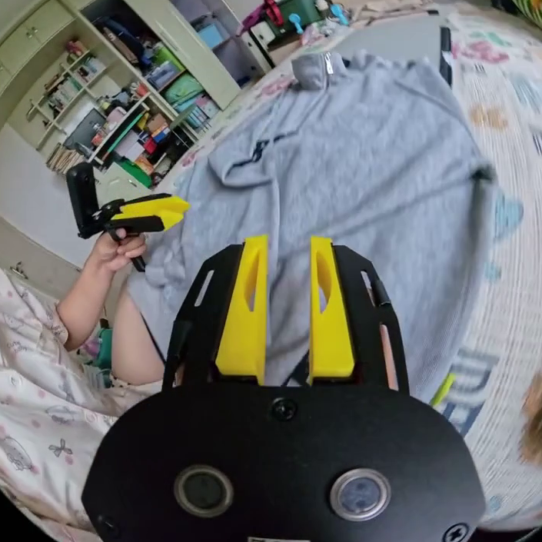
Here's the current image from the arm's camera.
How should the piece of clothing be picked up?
Pinch the fabric gently at an edge
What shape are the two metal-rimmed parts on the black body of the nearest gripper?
Round, like circles
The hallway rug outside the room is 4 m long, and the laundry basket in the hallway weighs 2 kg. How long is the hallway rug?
The hallway rug is 4 m long.
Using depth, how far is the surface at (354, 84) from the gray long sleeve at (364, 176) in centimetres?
31.2 cm
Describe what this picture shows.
A gray garment is spread out on a patterned bed in front of a black gripper with yellow jaws, while a person on the left holds a similar gripper near some cluttered shelves.
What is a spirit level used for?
A spirit level is used to check whether a surface is perfectly horizontal or vertical.
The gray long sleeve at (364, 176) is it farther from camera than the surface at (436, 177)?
Yes
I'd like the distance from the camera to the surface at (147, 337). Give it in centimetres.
47.3 cm
